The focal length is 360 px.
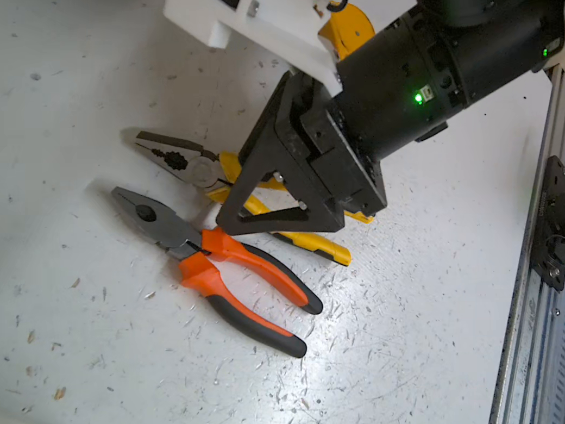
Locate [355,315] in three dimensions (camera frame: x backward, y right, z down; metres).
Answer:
(-0.302, 0.063, 0.083)

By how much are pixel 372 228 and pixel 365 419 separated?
0.510 ft

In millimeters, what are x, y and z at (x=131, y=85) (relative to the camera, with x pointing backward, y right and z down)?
(-264, -99, -78)

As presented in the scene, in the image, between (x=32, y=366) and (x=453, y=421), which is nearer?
(x=32, y=366)

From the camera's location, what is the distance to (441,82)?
0.585 ft

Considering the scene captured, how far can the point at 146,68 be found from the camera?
10.71 inches

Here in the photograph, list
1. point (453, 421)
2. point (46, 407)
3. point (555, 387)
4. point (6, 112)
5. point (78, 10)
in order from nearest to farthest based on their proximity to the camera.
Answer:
point (46, 407) < point (6, 112) < point (78, 10) < point (453, 421) < point (555, 387)

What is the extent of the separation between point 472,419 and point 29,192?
40.9 cm

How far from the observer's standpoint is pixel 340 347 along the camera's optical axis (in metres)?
0.29

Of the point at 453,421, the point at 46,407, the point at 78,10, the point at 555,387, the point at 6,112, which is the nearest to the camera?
the point at 46,407

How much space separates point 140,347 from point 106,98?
5.94 inches

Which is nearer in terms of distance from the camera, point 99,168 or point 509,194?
point 99,168

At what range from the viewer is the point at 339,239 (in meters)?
0.31

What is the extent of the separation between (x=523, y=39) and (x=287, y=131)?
0.12m

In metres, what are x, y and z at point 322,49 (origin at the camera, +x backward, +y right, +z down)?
(-0.186, 0.021, -0.075)

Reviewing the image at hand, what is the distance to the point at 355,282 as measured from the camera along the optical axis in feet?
1.02

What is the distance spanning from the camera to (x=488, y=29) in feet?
0.53

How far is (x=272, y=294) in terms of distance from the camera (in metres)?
0.27

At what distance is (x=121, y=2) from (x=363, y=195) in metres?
0.21

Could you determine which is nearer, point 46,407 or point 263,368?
point 46,407

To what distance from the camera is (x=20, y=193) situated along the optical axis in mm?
220

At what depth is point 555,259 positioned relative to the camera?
0.46 metres

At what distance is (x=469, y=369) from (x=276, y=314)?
229 mm
